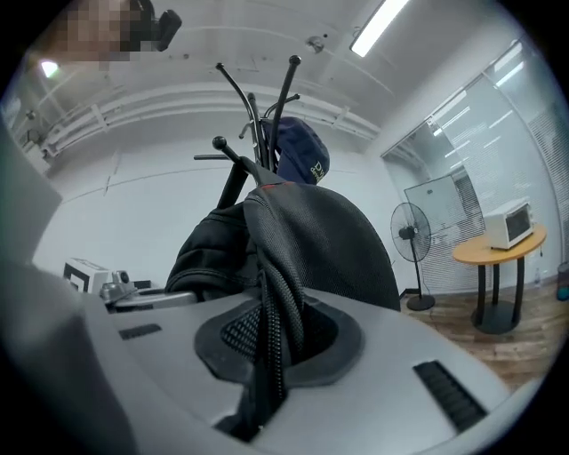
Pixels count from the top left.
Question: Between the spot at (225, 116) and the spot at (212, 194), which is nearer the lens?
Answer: It looks like the spot at (212, 194) is nearer.

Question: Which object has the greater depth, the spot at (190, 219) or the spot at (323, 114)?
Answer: The spot at (323, 114) is the more distant one.

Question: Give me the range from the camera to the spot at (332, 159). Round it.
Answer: Estimated at 179 cm.

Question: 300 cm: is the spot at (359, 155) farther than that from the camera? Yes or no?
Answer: no

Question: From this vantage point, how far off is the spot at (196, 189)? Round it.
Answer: Its depth is about 110 cm.

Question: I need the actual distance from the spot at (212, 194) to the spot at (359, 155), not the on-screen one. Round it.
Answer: Around 238 cm.

